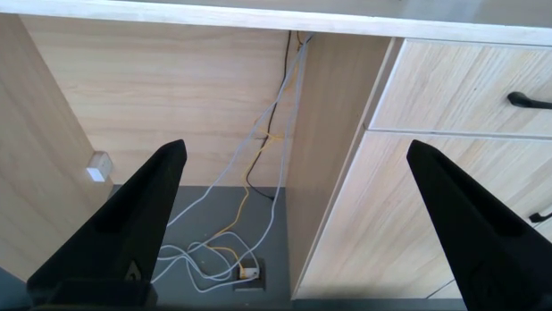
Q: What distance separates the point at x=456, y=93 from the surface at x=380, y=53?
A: Roughly 11.0 cm
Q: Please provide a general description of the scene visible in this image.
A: The image shows the underside of a pale countertop or desk, with light wood-grain panels enclosing an open space. Several white, yellow and black cables hang down and gather in a loose tangle on the grey floor. To the right are light wood-grain fronts with black handles, and two black gripper fingers appear in the foreground.
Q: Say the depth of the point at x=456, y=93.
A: Roughly 37.5 cm
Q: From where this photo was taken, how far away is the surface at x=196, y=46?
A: Roughly 88.0 cm
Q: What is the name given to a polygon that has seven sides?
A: A heptagon
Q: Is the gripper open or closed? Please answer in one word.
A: Open
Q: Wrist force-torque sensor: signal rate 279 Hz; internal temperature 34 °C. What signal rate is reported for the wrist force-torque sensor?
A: The reported signal rate is 279 Hz.
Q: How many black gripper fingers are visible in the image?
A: There are two black gripper fingers visible.
